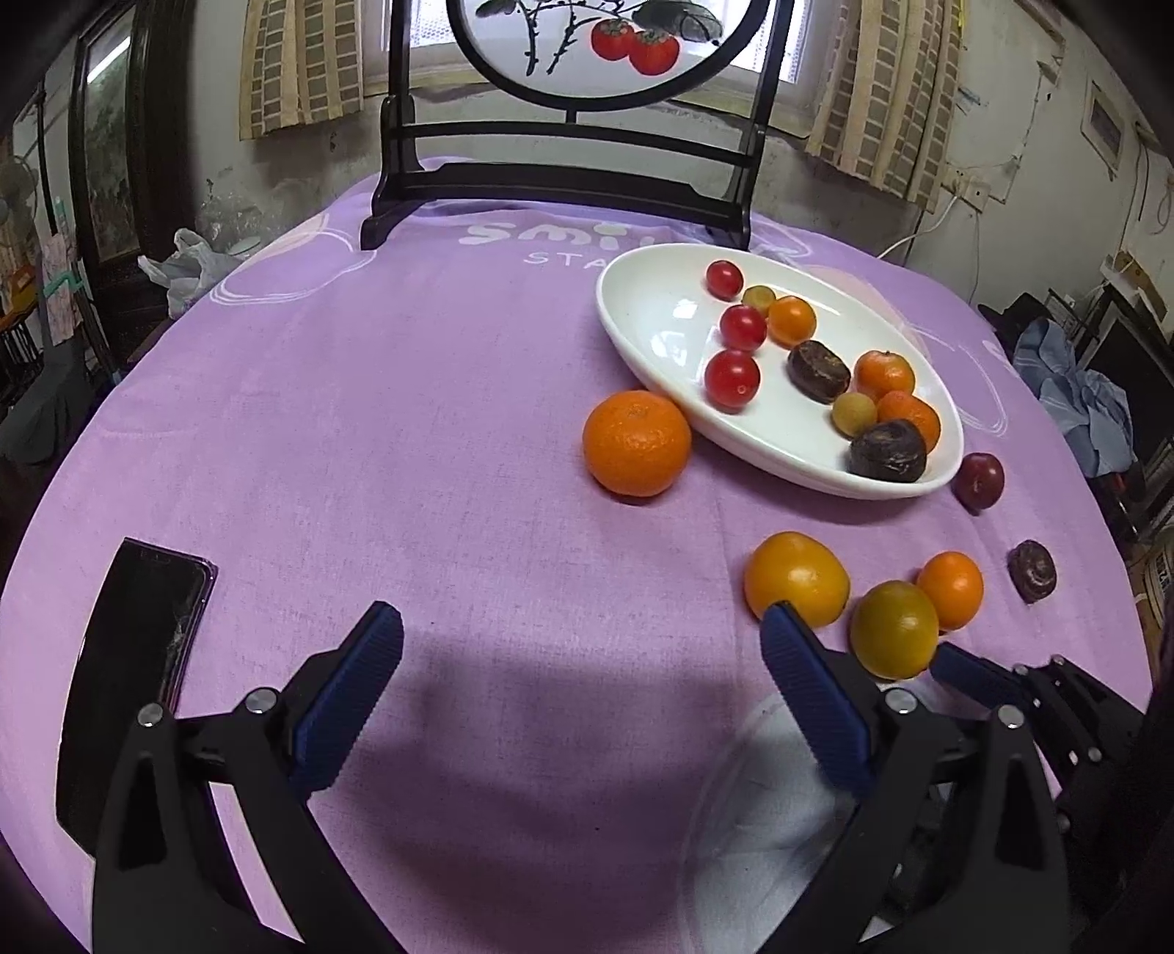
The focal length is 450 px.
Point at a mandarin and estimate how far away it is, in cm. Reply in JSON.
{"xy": [637, 442], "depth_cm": 17.3}
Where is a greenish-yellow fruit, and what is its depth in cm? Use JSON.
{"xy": [894, 630], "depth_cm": 13.1}
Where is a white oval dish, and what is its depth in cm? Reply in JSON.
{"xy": [661, 316], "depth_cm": 28.0}
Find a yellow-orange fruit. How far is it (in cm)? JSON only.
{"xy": [797, 577], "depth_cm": 14.2}
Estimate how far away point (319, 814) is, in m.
0.098
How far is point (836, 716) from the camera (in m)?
0.069
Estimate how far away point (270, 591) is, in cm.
14.4
